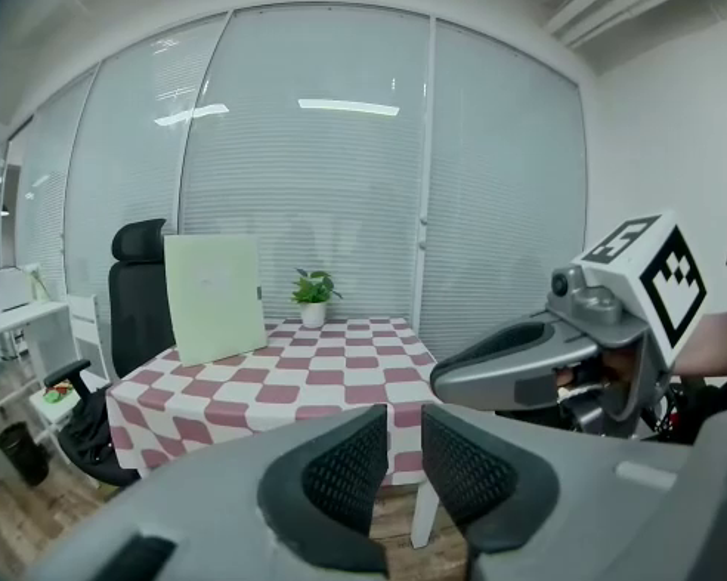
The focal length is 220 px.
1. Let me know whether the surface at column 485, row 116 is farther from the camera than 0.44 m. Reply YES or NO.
YES
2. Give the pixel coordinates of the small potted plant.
column 315, row 294
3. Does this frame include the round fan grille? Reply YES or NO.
NO
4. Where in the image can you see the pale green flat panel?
column 216, row 294
